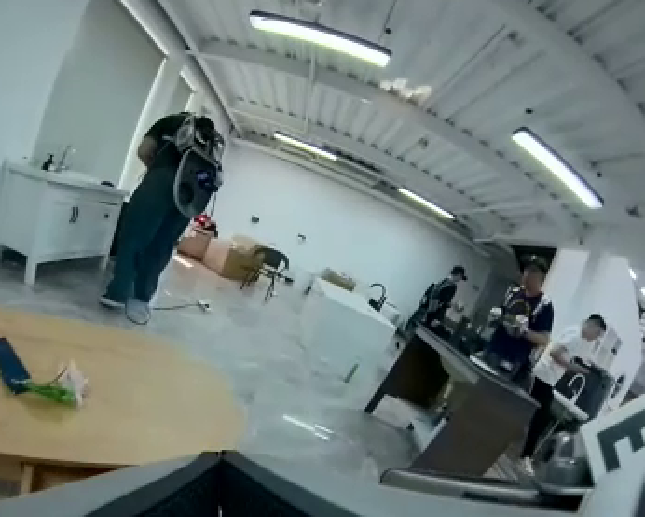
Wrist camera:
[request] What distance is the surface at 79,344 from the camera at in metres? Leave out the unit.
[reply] 0.50
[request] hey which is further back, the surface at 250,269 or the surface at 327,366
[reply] surface at 250,269
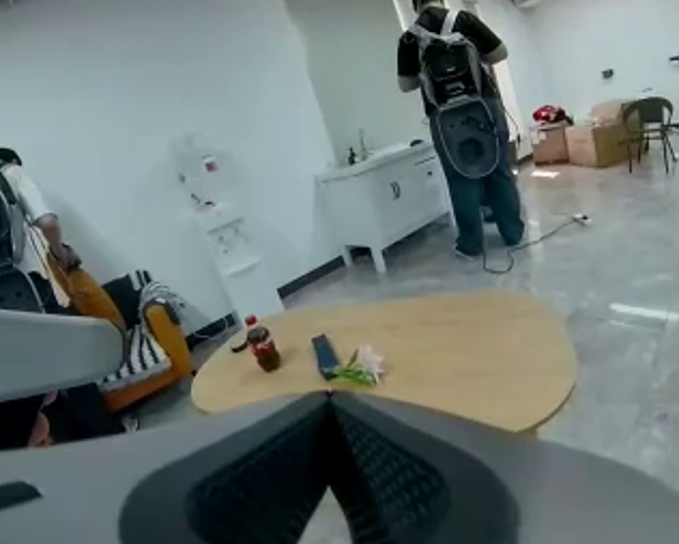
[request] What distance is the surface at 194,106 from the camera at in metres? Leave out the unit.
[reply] 1.93
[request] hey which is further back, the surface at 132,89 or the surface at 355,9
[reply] surface at 355,9
